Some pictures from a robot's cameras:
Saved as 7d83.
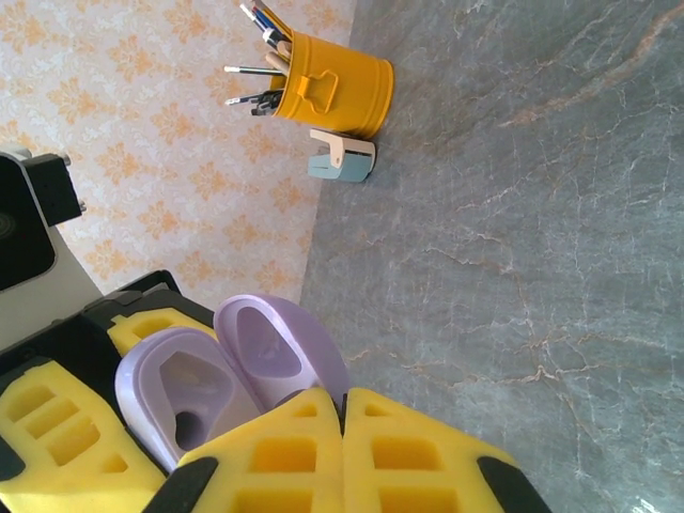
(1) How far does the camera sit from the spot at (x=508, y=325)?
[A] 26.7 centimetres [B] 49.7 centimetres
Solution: A
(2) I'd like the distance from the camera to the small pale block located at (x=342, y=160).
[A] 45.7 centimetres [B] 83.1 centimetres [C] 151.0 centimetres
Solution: A
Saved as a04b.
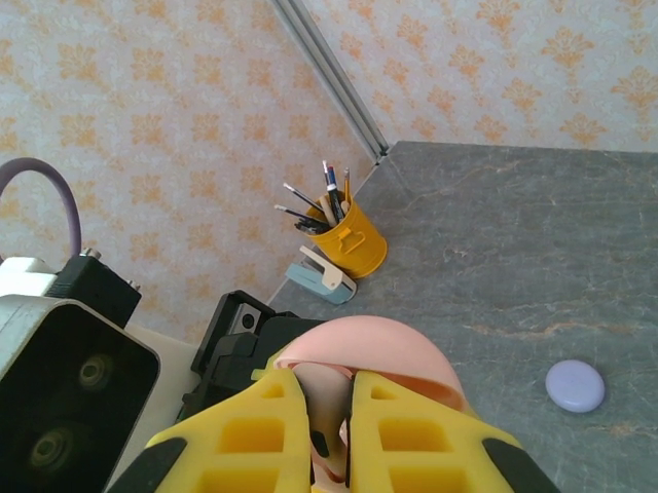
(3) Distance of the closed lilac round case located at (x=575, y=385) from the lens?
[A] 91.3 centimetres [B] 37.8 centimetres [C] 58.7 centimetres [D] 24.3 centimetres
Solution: B
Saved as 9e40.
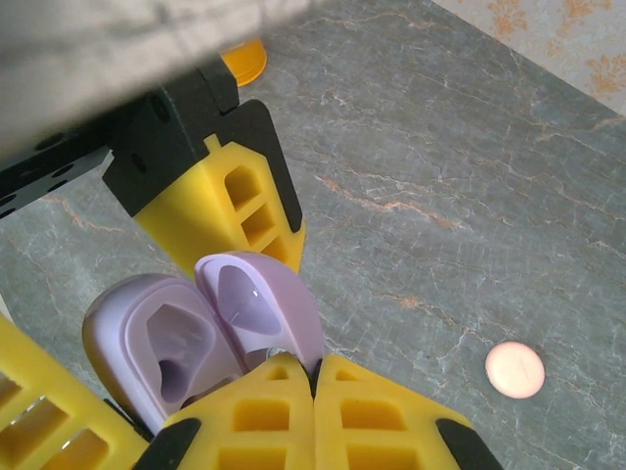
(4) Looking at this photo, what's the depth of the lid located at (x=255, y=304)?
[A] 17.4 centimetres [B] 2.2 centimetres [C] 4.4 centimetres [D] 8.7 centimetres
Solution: D
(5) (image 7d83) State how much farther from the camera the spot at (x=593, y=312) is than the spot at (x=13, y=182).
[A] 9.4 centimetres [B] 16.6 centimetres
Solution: A
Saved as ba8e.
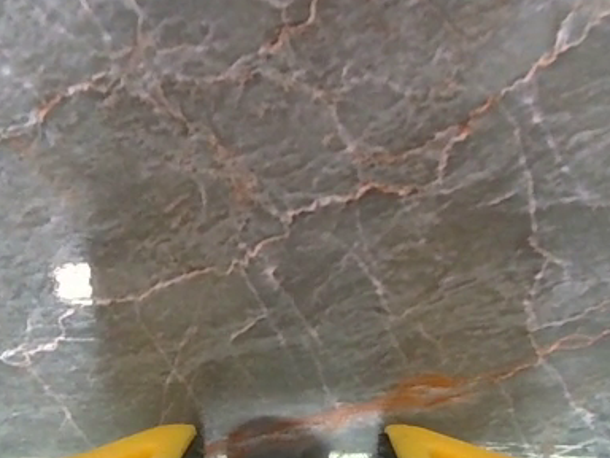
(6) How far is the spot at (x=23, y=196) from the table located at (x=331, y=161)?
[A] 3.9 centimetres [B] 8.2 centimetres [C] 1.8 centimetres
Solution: A
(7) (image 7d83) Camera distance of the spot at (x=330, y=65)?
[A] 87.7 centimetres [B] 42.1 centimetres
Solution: B
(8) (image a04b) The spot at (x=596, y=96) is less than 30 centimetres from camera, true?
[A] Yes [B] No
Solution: B
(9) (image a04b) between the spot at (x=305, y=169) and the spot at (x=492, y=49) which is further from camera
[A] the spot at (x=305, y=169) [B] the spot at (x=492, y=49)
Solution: A
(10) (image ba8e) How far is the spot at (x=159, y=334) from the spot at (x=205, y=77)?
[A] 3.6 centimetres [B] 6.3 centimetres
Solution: A
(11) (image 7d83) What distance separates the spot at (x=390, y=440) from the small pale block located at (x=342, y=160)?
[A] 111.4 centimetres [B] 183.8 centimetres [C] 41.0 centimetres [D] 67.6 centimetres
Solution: C
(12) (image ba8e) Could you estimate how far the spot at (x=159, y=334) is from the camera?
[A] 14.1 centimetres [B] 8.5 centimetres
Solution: B
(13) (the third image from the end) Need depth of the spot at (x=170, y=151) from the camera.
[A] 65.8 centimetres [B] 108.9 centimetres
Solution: A
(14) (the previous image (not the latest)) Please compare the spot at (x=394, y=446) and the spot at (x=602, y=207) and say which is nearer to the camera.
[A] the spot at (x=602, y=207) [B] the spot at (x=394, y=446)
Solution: B
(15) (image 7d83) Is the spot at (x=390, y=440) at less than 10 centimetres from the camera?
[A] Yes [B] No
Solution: A
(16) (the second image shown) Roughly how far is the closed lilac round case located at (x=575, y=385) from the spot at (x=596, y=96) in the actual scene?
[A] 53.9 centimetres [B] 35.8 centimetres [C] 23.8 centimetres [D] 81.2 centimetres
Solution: B
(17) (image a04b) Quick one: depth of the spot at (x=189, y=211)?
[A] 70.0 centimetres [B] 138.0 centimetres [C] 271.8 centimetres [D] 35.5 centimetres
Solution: A
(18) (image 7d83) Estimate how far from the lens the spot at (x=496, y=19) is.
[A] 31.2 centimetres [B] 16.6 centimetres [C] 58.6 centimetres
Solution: A
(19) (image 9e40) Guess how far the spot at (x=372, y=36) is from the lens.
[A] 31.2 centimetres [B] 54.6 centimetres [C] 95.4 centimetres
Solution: B
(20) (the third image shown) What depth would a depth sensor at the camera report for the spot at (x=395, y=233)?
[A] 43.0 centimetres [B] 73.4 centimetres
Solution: A
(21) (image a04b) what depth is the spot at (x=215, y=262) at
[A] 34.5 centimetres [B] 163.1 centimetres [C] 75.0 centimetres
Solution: C
